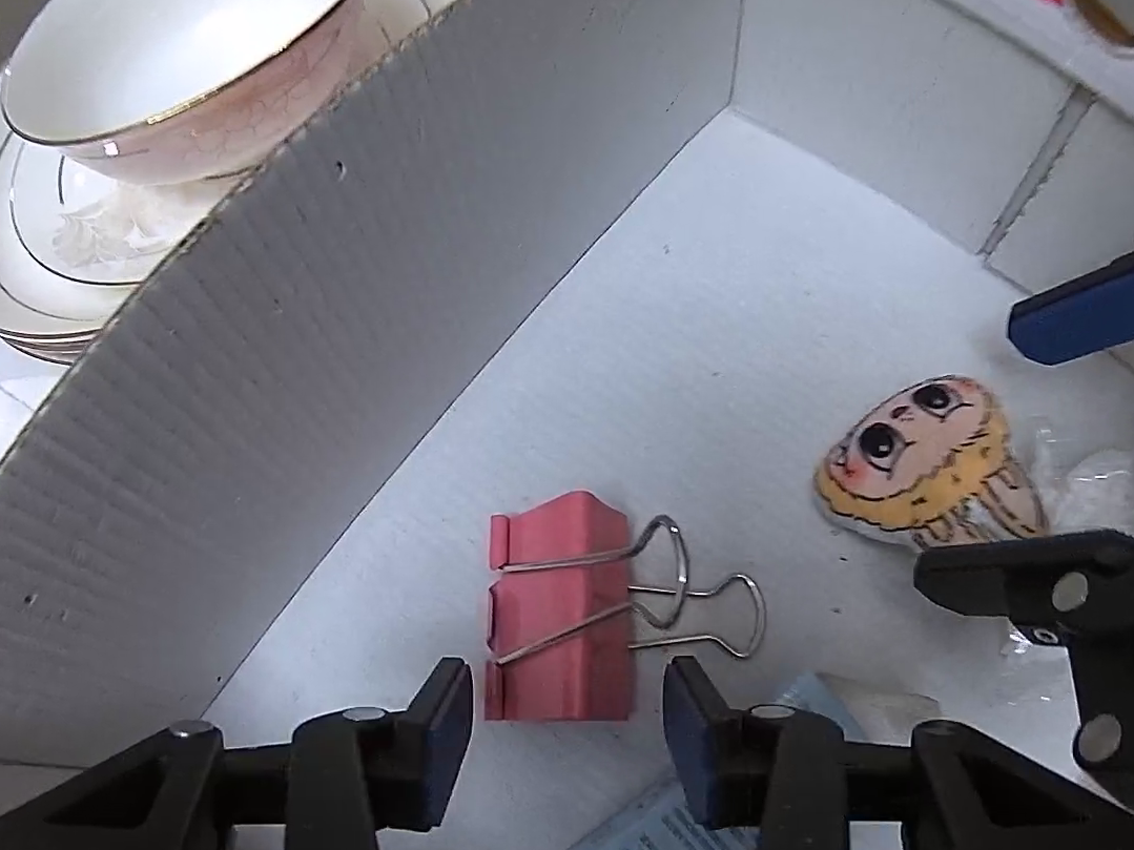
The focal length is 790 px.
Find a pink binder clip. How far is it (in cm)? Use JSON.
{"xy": [562, 606], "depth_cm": 17.4}
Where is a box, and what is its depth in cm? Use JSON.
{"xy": [748, 156], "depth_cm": 23.7}
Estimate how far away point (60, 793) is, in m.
0.072
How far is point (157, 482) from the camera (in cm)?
12.9
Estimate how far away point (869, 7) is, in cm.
17.3
